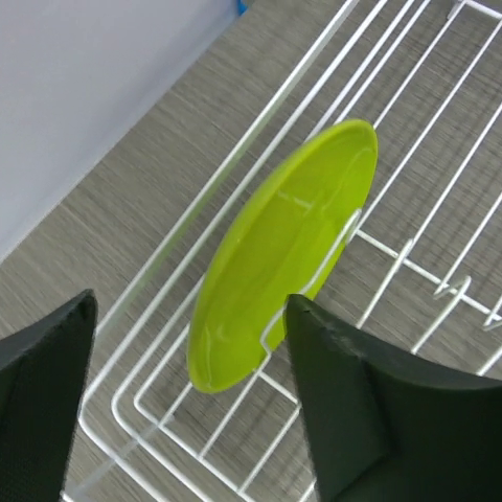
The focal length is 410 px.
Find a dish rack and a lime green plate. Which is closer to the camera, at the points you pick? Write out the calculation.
Dish rack: at (443, 235), depth: about 26.9 cm
Lime green plate: at (273, 248), depth: about 18.4 cm
Depths: 18.4 < 26.9
Answer: lime green plate
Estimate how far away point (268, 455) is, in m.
0.252
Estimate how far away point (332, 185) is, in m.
0.198
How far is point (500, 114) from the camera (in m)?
0.282
